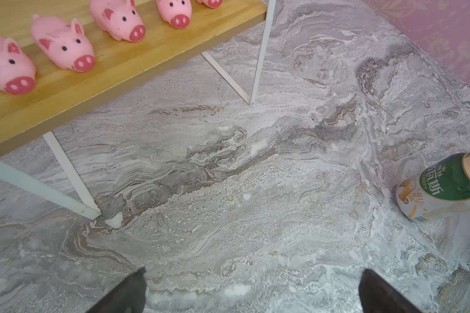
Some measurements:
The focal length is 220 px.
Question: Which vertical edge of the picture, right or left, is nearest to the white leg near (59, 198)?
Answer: left

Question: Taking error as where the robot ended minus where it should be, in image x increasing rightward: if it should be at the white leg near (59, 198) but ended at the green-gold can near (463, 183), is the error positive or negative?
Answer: positive

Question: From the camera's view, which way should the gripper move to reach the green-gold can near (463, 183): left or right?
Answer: right

